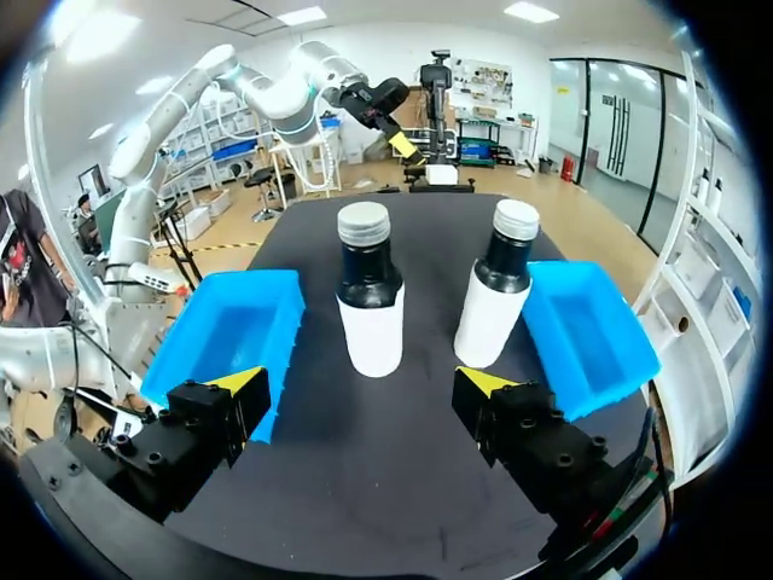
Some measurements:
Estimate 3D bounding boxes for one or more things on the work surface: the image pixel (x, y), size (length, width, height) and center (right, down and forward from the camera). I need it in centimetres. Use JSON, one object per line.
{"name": "black bottle", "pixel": [371, 289], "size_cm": [4.7, 4.6, 19.7], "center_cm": [-1.1, 2.6, 23.8]}

